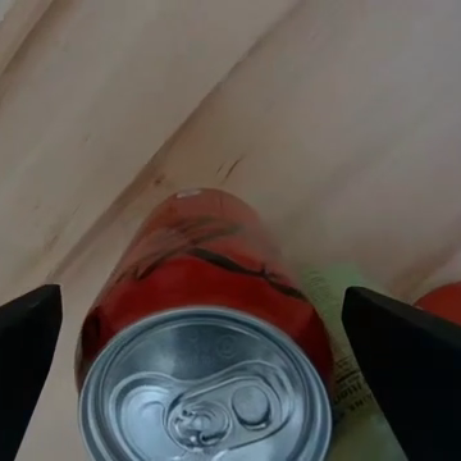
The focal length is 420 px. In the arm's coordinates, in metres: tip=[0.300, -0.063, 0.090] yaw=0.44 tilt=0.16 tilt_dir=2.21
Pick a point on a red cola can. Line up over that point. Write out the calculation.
Red cola can: at (204, 372)
Spot straight below the gripper: (207, 307)
Offset right in the picture: about -0.002 m
Offset up in the picture: about -0.006 m
Picture right, in the arm's axes = (cos(yaw), sin(yaw)) = (cos(0.44), sin(0.44)) = (0.905, 0.426)
Picture up, in the arm's axes = (-sin(yaw), cos(yaw)) = (-0.426, 0.905)
Move = offset right * picture right + offset up * picture up = -0.002 * (0.905, 0.426) + (-0.006) * (-0.426, 0.905) = (0.001, -0.006) m
Goal = tip + move = (0.300, -0.063) + (0.001, -0.006) = (0.301, -0.069) m
Distance to move = sqrt(0.001^2 + (-0.006)^2) = 0.006 m
Already lined up (within 0.02 m)? 0.006 < 0.02, so yes
